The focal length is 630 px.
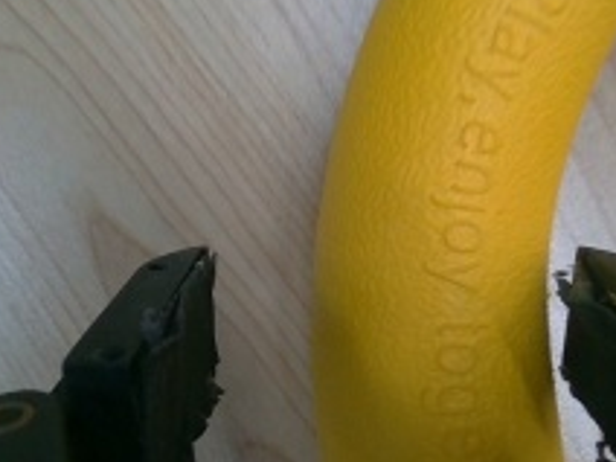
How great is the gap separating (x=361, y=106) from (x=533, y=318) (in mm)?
43

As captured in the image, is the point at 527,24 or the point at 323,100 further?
the point at 323,100

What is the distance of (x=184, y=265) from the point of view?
92mm

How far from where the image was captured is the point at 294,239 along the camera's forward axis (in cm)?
13.2

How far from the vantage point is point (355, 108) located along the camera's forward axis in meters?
0.103

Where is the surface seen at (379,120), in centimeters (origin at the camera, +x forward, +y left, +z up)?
(9.8, -1.1, 1.7)

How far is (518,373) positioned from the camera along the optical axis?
0.080 meters

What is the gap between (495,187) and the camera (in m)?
0.093

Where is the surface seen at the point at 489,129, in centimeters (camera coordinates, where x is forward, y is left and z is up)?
(9.3, -2.7, 1.5)

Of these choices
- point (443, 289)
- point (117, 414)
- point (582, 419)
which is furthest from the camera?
point (582, 419)

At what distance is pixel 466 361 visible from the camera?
0.092m

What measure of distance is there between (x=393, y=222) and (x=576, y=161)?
0.059 metres

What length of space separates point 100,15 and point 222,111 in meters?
0.032

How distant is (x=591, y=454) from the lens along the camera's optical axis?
0.130m

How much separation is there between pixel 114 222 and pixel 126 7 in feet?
0.146

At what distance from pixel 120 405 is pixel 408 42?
6.7 cm

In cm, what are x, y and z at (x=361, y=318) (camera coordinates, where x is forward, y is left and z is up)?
(9.7, -0.8, -1.4)

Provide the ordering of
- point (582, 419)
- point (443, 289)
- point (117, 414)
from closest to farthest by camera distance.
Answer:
point (117, 414)
point (443, 289)
point (582, 419)

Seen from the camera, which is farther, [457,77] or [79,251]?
[79,251]

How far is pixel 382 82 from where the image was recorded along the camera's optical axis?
0.099 metres

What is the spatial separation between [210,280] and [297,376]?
43 mm

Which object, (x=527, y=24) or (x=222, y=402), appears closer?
(x=527, y=24)

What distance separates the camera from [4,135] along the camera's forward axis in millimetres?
134
